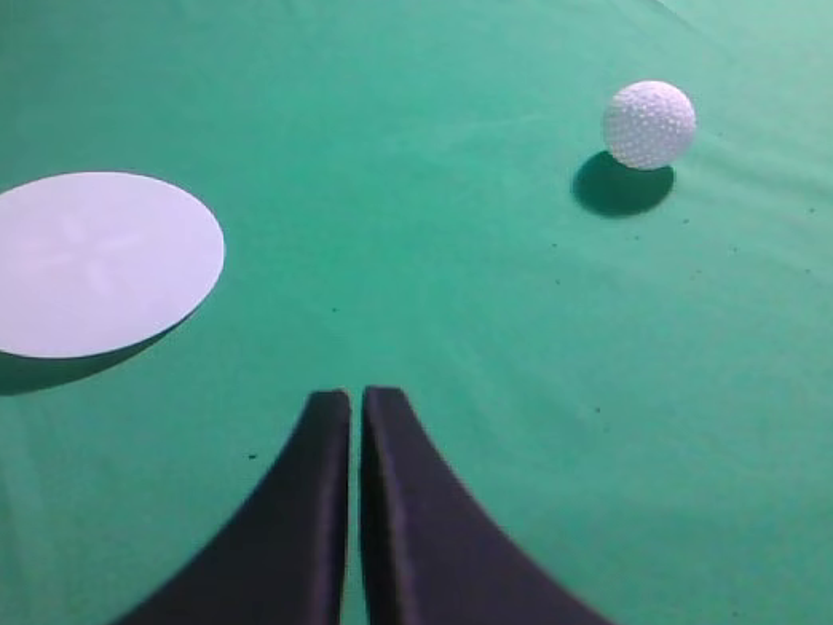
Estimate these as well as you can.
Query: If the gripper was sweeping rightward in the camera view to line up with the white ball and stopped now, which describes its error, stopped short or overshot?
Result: stopped short
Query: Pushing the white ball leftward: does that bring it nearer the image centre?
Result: yes
